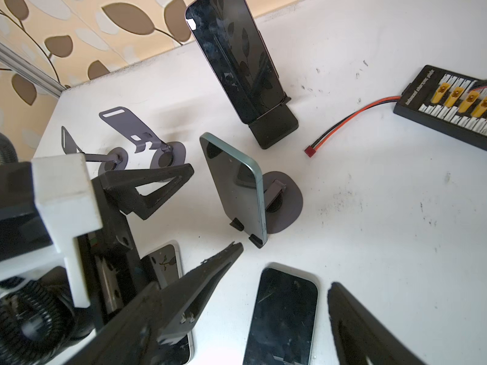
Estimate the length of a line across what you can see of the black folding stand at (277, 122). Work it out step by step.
Actual size ~ 6.9 cm
Edge pixels: (256, 139), (291, 112)
Size in the image = sqrt((291 - 256)**2 + (139 - 112)**2) = 44 px
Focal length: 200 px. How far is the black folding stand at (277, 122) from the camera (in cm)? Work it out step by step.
Distance from the camera = focal length * actual size / size in the image = 200 * 6.9 / 44 = 31.4 cm
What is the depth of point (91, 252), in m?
0.147
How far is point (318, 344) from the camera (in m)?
0.225
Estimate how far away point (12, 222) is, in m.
0.080
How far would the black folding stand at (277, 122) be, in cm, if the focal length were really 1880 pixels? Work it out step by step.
Distance from the camera = focal length * actual size / size in the image = 1880 * 6.9 / 44 = 294.8 cm
